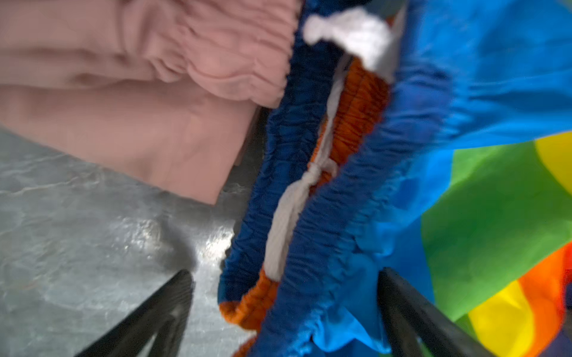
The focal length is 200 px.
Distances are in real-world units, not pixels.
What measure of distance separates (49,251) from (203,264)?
0.06 meters

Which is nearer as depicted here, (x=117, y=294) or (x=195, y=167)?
(x=195, y=167)

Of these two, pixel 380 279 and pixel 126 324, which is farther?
pixel 380 279

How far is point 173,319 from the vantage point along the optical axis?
8.3 centimetres

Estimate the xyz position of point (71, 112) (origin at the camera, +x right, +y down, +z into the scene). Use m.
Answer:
(-0.062, -0.015, 0.057)

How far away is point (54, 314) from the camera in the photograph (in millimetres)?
89

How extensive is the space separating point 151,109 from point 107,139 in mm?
16

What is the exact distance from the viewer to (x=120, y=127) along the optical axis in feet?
0.20

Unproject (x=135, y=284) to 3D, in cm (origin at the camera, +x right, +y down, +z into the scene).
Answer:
(-7.2, 5.1, 9.6)

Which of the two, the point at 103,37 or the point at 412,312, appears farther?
the point at 412,312

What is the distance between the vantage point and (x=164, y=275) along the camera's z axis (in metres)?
0.10

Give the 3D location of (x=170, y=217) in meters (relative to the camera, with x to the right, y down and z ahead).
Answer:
(-0.054, 0.020, 0.093)

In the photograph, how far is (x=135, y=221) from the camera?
0.293ft

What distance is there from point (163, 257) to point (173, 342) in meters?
0.03

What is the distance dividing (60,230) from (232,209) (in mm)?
69

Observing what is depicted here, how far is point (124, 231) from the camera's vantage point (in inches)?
3.50

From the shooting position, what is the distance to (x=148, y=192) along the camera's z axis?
0.288 ft

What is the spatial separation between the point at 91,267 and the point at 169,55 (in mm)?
96

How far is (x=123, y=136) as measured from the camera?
6.2 centimetres

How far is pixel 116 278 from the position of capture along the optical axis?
93 millimetres

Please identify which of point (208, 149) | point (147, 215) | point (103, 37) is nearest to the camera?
point (103, 37)

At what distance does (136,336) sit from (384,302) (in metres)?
0.10

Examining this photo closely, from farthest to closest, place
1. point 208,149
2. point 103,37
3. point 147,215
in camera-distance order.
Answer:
point 147,215 → point 208,149 → point 103,37
